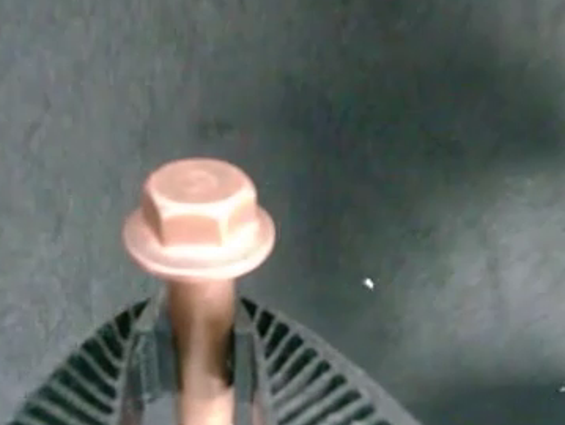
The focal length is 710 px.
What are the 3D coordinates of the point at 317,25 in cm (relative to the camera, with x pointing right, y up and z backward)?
(1.1, 5.7, -21.9)

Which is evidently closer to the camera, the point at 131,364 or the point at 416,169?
the point at 131,364

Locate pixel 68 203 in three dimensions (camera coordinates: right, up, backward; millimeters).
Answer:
(-63, 3, -210)

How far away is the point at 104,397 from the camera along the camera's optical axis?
0.10 metres

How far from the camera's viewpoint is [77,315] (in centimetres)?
21.2

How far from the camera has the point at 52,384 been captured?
10.0 centimetres

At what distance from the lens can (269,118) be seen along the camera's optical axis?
0.22 metres

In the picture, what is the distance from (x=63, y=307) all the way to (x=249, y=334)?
0.11 meters

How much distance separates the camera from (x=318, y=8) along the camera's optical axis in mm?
219

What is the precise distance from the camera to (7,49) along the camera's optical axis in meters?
0.20

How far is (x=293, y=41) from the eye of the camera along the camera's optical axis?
0.716 feet

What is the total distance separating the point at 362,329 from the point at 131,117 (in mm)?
97

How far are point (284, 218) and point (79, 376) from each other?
123mm

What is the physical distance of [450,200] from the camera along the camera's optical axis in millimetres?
228

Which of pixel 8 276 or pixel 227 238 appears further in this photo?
pixel 8 276

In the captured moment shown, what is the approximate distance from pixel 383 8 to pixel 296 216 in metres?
0.07
